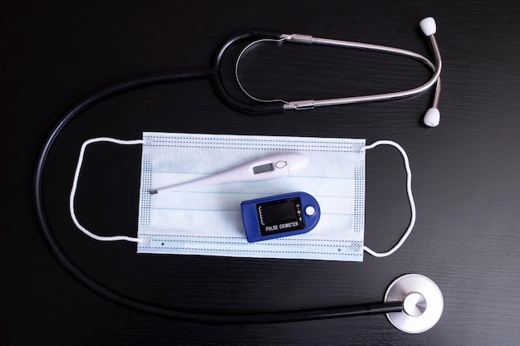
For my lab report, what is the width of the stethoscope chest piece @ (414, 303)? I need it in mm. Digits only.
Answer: 46
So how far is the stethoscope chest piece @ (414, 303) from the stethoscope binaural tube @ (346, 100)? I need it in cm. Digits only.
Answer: 16.5
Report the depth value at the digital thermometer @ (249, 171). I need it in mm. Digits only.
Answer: 533
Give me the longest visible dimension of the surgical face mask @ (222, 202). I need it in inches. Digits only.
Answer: 10.5
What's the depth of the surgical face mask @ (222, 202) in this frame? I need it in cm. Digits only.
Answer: 54.4
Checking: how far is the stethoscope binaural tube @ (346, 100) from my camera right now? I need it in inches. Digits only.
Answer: 21.2
